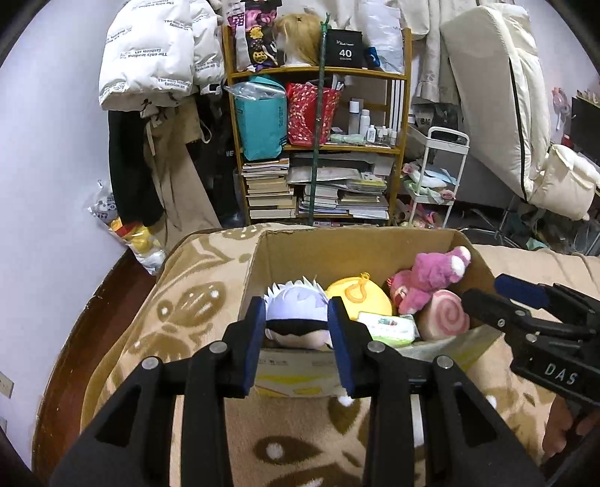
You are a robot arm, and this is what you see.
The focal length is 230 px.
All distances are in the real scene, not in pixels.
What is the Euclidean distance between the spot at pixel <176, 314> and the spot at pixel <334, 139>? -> My estimate is 849 millimetres.
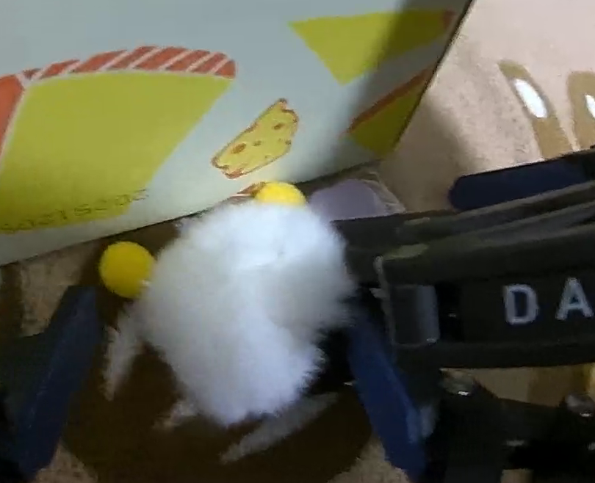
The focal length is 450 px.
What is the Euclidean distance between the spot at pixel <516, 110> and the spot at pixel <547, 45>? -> My estimate is 117 millimetres.
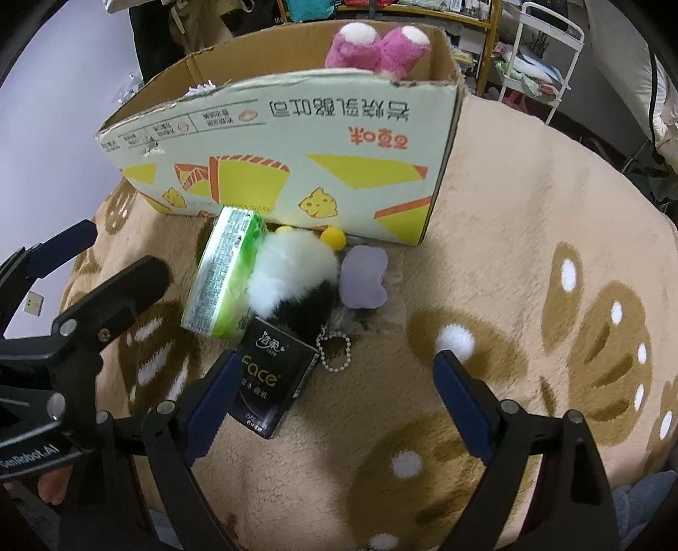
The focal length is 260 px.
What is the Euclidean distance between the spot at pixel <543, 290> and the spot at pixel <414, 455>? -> My estimate is 150 millimetres.
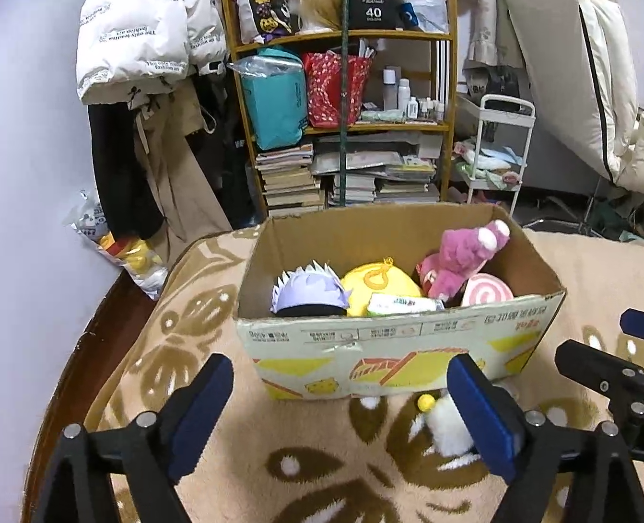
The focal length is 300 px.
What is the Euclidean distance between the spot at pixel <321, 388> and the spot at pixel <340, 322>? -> My estimate is 87 millimetres.
